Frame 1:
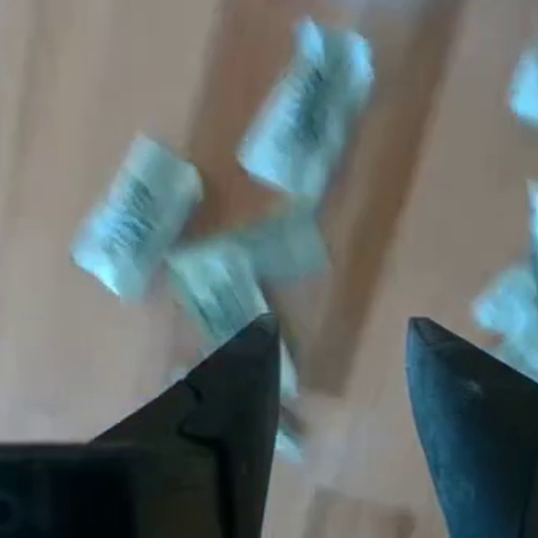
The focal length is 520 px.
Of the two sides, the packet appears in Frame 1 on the left.
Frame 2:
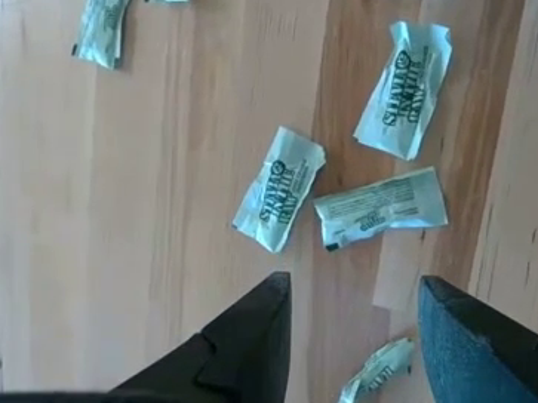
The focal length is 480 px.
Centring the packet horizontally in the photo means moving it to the left.
